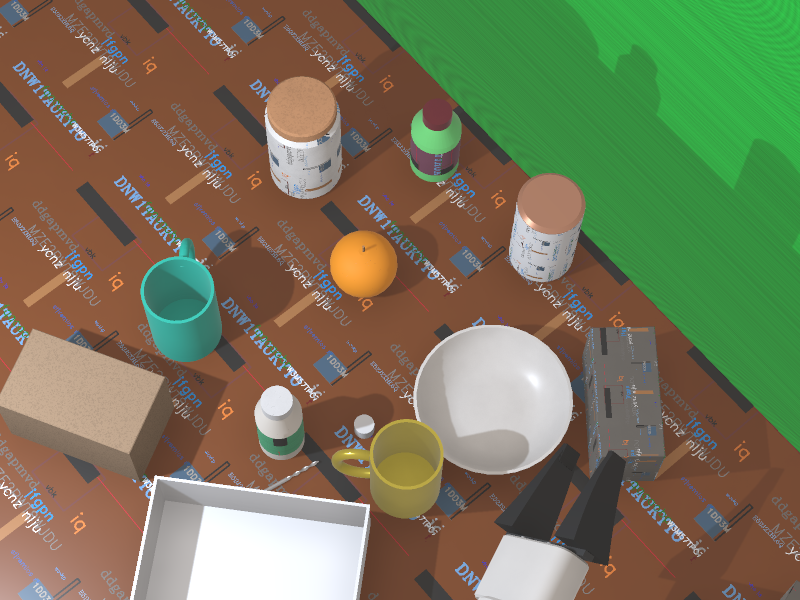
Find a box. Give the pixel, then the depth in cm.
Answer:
[624, 400], 170.2 cm

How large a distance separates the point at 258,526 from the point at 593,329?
373mm

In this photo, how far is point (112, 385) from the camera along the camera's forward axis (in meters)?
1.691

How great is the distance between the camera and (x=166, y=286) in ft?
5.825

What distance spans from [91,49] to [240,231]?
27.3 centimetres

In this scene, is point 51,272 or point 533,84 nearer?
point 51,272

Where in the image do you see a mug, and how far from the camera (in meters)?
(401,465), 1.750 meters

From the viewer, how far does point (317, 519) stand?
5.650 ft

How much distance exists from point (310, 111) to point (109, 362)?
1.021 ft

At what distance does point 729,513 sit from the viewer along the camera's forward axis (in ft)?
5.708

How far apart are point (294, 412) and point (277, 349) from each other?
0.133 meters

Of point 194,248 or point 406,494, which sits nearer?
point 406,494

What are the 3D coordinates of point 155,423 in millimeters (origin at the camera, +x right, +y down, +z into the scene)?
(-234, 118, 1721)

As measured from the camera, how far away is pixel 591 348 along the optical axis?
1727 mm

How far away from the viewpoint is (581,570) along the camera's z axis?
152.7cm

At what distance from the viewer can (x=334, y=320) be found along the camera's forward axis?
181.4 centimetres

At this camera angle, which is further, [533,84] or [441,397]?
[533,84]

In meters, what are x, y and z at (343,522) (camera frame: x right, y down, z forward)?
(-0.054, 0.213, 1.720)

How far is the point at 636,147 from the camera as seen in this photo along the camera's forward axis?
222.8 centimetres
